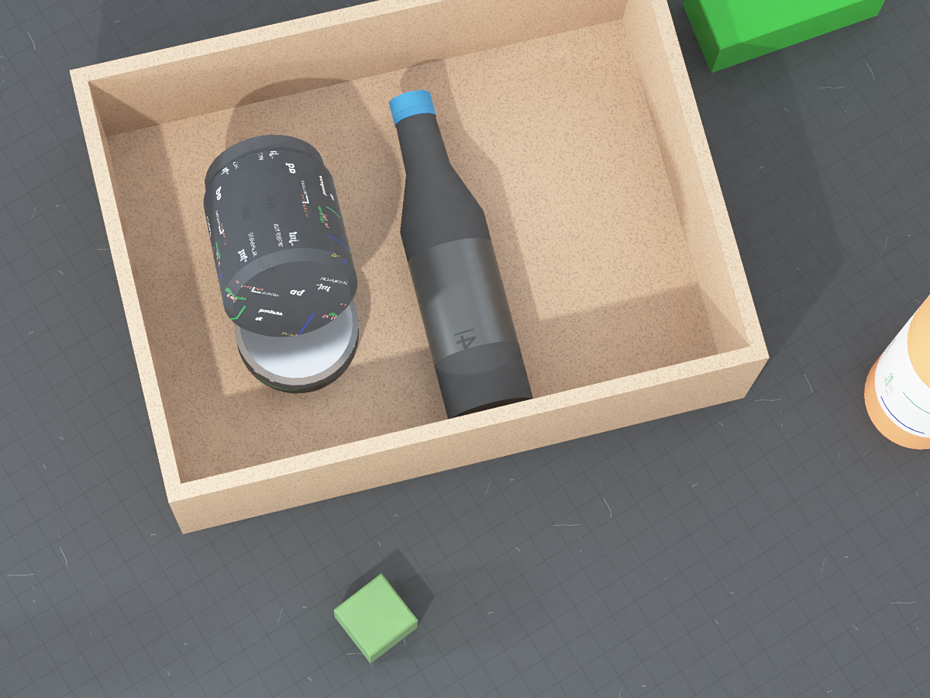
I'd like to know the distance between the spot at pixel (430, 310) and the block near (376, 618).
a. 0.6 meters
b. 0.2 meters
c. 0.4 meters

b. 0.2 meters

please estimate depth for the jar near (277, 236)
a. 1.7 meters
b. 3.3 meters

a. 1.7 meters

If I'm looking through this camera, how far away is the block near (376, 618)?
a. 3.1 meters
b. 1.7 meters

b. 1.7 meters

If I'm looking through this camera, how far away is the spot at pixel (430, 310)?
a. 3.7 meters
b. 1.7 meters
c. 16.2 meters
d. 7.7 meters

b. 1.7 meters

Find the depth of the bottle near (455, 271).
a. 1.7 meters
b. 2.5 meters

a. 1.7 meters

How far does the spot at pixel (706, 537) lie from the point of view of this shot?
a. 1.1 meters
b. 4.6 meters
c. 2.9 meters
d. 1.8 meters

d. 1.8 meters

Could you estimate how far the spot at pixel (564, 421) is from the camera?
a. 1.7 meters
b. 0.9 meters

a. 1.7 meters

